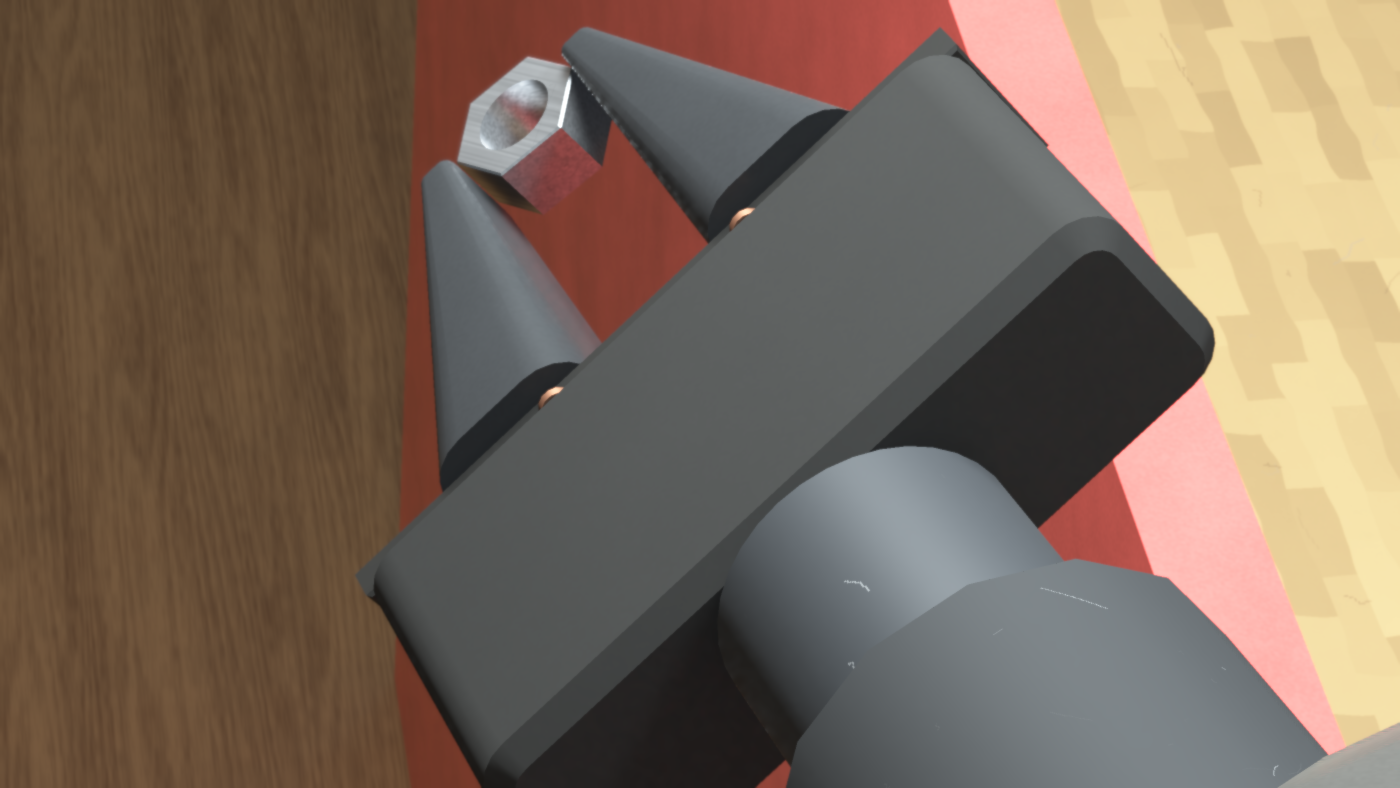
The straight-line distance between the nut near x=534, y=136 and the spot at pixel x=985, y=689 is 16.9cm.
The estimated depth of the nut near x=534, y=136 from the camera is 56.6cm.
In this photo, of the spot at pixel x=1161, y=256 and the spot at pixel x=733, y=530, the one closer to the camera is the spot at pixel x=733, y=530.
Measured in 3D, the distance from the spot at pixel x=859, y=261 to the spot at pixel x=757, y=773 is 6.5cm.
